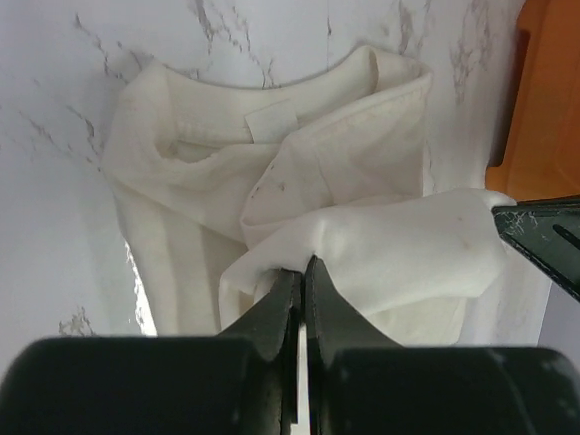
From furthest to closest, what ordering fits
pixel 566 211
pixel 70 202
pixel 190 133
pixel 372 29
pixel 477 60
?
1. pixel 477 60
2. pixel 372 29
3. pixel 566 211
4. pixel 190 133
5. pixel 70 202

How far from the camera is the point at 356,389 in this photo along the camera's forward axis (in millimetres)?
32

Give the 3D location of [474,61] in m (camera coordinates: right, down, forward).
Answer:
(0.157, -0.133, 0.324)

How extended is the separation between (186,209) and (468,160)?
0.28 m

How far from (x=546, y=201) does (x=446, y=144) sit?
119 millimetres

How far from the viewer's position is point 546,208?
0.22 metres

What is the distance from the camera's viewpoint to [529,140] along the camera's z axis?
0.35 m

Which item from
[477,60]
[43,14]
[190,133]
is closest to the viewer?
[43,14]

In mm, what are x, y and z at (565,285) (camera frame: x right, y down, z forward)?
(159, 39, 217)

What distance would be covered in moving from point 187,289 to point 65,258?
0.06m

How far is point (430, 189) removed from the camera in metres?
0.33

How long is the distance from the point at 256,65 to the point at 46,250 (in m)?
0.13

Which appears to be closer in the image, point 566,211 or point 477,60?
point 566,211

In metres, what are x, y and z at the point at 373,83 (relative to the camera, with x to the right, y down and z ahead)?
(0.054, -0.086, 0.250)

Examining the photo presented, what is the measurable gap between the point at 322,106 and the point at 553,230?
0.496 ft

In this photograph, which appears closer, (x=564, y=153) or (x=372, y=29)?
(x=372, y=29)

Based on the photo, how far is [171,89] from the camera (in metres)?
0.18

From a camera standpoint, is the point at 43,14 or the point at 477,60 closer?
the point at 43,14

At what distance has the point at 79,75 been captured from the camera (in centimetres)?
15.7

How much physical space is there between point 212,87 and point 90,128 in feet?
0.19

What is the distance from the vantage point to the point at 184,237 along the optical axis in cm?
19.6

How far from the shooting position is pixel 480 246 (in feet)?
0.64

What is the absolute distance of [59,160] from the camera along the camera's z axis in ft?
0.53
